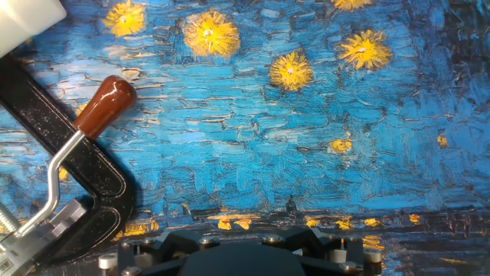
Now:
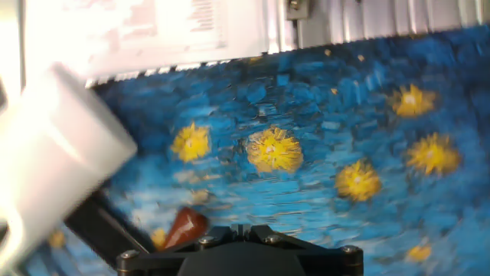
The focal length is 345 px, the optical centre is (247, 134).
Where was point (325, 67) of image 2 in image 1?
out of view
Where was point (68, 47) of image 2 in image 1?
out of view
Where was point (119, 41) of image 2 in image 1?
out of view
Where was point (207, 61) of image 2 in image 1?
out of view
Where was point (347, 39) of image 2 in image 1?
out of view
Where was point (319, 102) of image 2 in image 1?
out of view
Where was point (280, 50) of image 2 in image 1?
out of view
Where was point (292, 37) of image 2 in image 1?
out of view
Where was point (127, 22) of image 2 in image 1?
out of view
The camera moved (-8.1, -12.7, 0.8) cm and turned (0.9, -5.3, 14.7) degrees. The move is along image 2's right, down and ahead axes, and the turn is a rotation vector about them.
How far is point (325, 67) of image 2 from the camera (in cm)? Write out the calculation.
Same point in image 1: out of view, so can't triangulate
Estimated depth ≈ 41.5 cm
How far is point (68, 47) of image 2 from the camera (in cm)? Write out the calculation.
Same point in image 1: out of view, so can't triangulate
Estimated depth ≈ 43.7 cm
